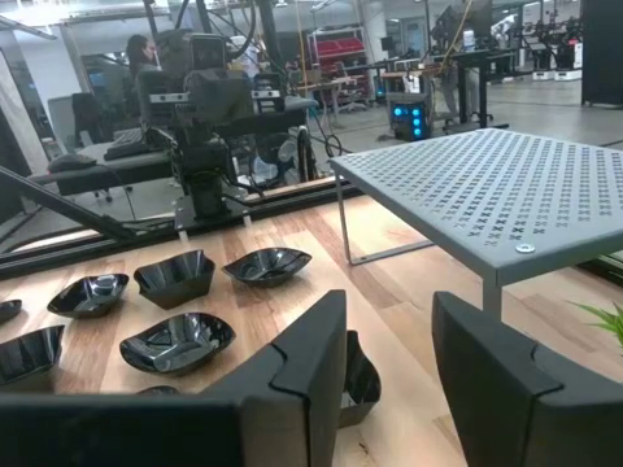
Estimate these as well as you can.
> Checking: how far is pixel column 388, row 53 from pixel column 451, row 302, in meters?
Around 5.20 m.
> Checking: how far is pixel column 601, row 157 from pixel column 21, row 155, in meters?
Around 5.20 m.
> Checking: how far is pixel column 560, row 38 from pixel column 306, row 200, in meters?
Around 5.82 m.
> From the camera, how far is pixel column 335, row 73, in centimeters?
It's about 485 cm away.
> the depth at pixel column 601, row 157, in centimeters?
Its depth is about 33 cm.
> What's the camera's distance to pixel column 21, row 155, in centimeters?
It's about 444 cm away.
